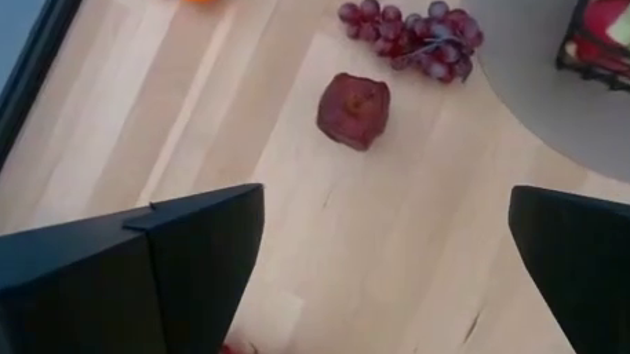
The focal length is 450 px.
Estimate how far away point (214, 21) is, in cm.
44.2
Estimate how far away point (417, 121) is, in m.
0.415
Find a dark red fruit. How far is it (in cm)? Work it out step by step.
Pixel: (354, 109)
Opposite edges: (318, 103), (387, 120)
Span in the image = √((387 - 318)² + (120 - 103)²) = 71 px
True span ≈ 5.6 cm
Distance = focal length · true span / span in the image = 450 · 5.6 / 71 = 35.5 cm
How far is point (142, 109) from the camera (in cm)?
43.5
